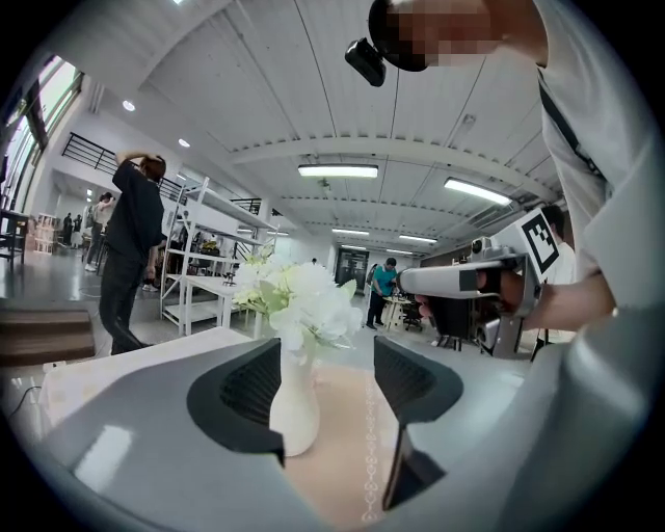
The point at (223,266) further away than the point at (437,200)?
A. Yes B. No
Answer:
A
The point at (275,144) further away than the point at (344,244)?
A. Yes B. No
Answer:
B
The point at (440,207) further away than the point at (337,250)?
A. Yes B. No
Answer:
B
